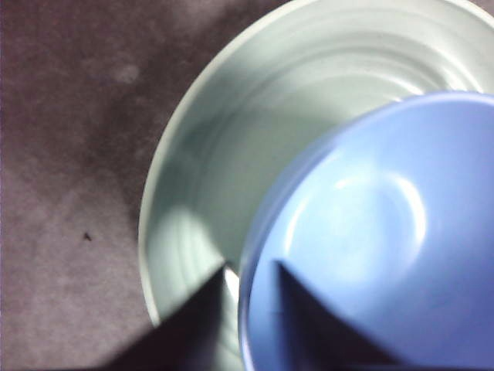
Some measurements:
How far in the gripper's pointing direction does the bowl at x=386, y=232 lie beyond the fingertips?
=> Approximately 1.9 in.
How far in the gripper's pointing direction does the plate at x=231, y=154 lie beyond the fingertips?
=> Approximately 1.5 in.
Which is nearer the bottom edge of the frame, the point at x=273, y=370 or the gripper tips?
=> The point at x=273, y=370.
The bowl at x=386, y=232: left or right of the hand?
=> Right!
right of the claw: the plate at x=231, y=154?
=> no
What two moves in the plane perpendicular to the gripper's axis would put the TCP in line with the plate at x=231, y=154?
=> Left by 0.4 in; up by 1.2 in.
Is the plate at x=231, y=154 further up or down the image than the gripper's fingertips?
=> Up.
